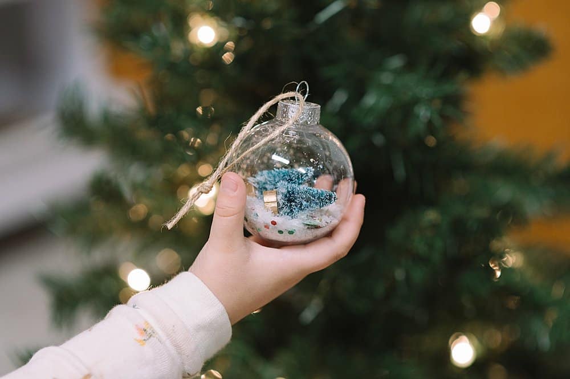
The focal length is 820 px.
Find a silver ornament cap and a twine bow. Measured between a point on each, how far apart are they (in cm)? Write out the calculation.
Silver ornament cap: pixel (292, 109), depth ~ 47.2 cm
Twine bow: pixel (234, 148), depth ~ 46.7 cm
Offset across the image ~ 4.0 cm
Depth offset = 47.2 - 46.7 = 0.5 cm
Total distance = sqrt(offset across the image**2 + depth offset**2) = sqrt(4.0**2 + 0.5**2) = 4.0 cm
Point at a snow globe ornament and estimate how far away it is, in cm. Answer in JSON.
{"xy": [294, 178], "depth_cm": 46.5}
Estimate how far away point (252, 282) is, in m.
0.47
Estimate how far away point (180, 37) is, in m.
0.63
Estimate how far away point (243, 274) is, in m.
0.46
